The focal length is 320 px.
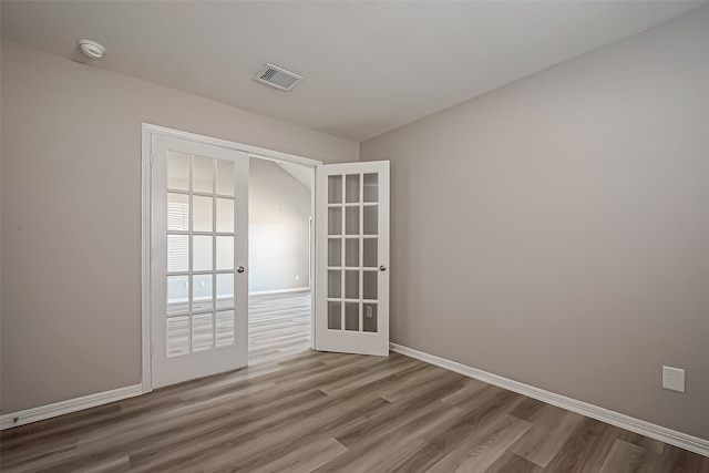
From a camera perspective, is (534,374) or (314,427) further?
(534,374)

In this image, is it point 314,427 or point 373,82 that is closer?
point 314,427

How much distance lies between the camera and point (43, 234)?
7.13 feet

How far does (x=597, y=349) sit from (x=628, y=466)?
698 millimetres

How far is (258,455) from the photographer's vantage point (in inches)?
69.8

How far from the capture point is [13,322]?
207 cm

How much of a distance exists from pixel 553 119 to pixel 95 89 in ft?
11.3

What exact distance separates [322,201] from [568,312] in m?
2.53

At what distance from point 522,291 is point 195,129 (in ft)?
10.2

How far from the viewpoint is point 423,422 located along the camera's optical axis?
2121mm

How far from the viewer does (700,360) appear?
5.94 feet

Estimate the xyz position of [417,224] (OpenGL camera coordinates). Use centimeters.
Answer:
(68, 13, -343)

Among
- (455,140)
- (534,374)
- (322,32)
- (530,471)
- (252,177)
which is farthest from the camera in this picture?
(252,177)

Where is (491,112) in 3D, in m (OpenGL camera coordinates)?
(1.20, 1.08, -2.78)

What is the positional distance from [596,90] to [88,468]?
12.6 ft

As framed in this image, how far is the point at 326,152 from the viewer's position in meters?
3.79

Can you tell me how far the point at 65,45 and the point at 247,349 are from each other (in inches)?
107

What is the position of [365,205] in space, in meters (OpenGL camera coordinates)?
(0.12, 0.35, -3.57)

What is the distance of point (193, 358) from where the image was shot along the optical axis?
2793mm

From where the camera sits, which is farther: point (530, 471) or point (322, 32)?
point (322, 32)

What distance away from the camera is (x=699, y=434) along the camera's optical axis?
1807 millimetres

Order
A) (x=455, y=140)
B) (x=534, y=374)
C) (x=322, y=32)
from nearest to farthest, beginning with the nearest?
(x=322, y=32) < (x=534, y=374) < (x=455, y=140)

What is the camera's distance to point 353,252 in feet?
11.9
